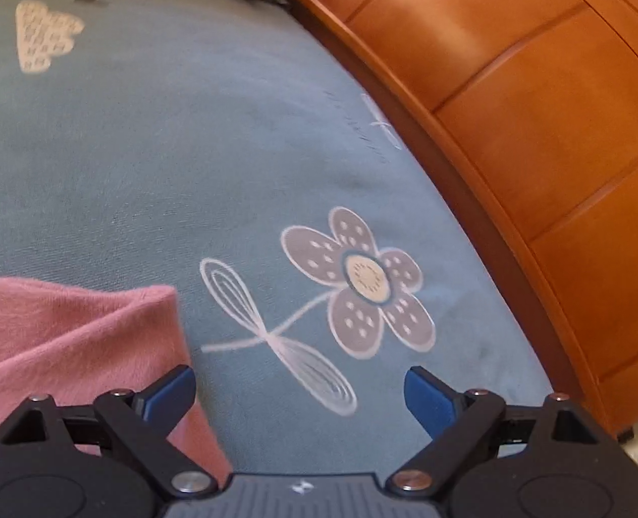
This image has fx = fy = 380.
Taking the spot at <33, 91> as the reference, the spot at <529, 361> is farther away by 11.2 inches.
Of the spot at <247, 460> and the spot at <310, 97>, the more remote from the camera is the spot at <310, 97>.
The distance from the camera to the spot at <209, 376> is 7.0 inches.
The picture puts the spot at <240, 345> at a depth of 7.9 inches.
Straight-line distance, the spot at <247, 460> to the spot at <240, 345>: 2.5 inches.
